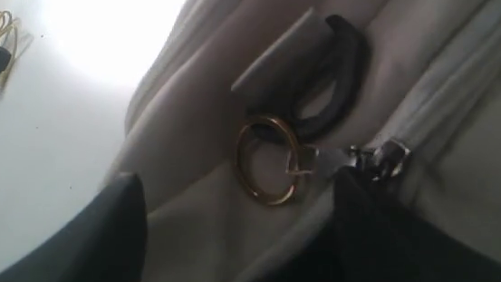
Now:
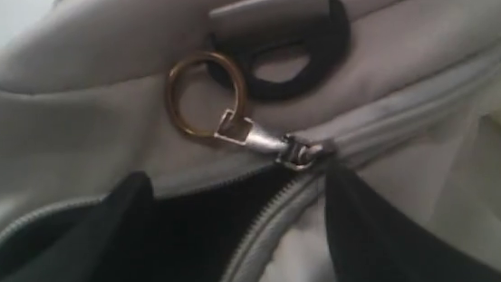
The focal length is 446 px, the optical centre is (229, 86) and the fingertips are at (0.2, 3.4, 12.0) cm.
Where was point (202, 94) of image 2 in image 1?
[266, 161]
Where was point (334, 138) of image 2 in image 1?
[396, 134]
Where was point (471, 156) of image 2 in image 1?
out of view
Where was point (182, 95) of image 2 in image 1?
[252, 171]
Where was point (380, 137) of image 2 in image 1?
[442, 110]
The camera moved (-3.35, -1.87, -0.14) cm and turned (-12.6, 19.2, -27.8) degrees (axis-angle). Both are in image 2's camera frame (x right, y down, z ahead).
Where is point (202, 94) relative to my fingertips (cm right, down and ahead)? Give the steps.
Same point in image 1: (266, 161)
Lens distortion: small
With the camera's turn undone = (266, 161) rotated by (12.6, -19.2, 27.8) degrees = (103, 38)
Parallax in x = 103 - 202 = -99 px
Pixels from centre = 103 - 229 = -126 px
Depth = (focal length * move right - pixels from centre * move ahead) / parallax = (446 * (-3.35) - (-126) * (-0.14)) / (-99) = (-1494.1 - 17.64) / (-99) = -1511.74 / (-99) = 15.3 cm
Right of the camera = (x - centre x) * depth / focal length = (202 - 229) * 15.3 / 446 = -0.9 cm
Down from the camera = (y - centre y) * depth / focal length = (94 - 86) * 15.3 / 446 = 0.3 cm
From the fingertips = (right, down, depth) - fingertips = (-0.9, 0.3, 15.3) - (0.2, 3.4, 12.0) = (-1.1, -3.1, 3.3) cm
Between the fingers? no
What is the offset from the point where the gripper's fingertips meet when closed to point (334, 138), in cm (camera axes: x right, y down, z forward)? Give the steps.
Same point in image 1: (396, 134)
Lens distortion: small
With the camera's turn undone = (396, 134) rotated by (12.6, -19.2, 27.8) degrees = (228, 71)
Parallax in x = 228 - 334 = -106 px
Pixels from centre = 228 - 229 = -1 px
Depth = (focal length * move right - pixels from centre * move ahead) / parallax = (446 * (-3.35) - (-1) * (-0.14)) / (-106) = (-1494.1 - 0.14) / (-106) = -1494.24 / (-106) = 14.1 cm
Right of the camera = (x - centre x) * depth / focal length = (334 - 229) * 14.1 / 446 = 3.3 cm
Down from the camera = (y - centre y) * depth / focal length = (138 - 86) * 14.1 / 446 = 1.6 cm
From the fingertips = (right, down, depth) - fingertips = (3.3, 1.6, 14.1) - (0.2, 3.4, 12.0) = (3.1, -1.8, 2.1) cm
Between the fingers? no
